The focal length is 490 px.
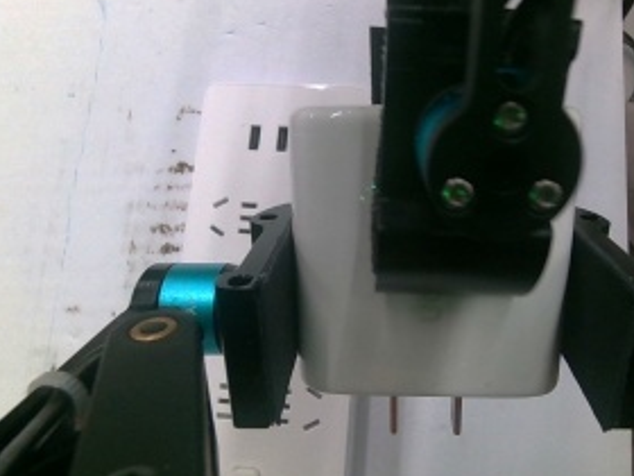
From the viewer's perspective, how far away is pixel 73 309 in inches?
10.93

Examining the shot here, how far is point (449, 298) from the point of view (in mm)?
91

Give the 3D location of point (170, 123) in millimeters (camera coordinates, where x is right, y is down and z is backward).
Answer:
(-81, -64, -287)

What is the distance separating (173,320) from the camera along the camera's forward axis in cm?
7.7

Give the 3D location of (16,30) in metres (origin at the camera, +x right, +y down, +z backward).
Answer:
(-0.179, -0.125, -0.318)

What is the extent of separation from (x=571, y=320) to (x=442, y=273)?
0.035m

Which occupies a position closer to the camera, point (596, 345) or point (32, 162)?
point (596, 345)

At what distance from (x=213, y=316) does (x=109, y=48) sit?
0.271 metres

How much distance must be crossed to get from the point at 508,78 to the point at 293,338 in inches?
2.41

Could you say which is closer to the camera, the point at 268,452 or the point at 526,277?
the point at 526,277

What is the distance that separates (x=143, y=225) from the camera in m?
0.278

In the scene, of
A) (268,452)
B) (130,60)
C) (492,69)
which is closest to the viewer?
(492,69)

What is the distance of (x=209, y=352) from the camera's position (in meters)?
0.089

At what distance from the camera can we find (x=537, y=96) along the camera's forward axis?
62 millimetres

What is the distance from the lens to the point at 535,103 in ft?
0.197

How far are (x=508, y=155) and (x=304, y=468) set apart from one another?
0.186 m

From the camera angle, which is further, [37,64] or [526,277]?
[37,64]

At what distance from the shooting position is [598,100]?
0.795 ft

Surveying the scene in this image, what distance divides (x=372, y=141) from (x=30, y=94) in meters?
0.290

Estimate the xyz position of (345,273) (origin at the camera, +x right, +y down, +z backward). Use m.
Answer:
(0.006, 0.007, -0.093)

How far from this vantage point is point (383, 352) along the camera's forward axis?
3.76 inches

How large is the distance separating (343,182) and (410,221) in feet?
0.073

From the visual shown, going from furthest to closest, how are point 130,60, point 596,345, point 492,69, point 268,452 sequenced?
point 130,60 > point 268,452 > point 596,345 > point 492,69
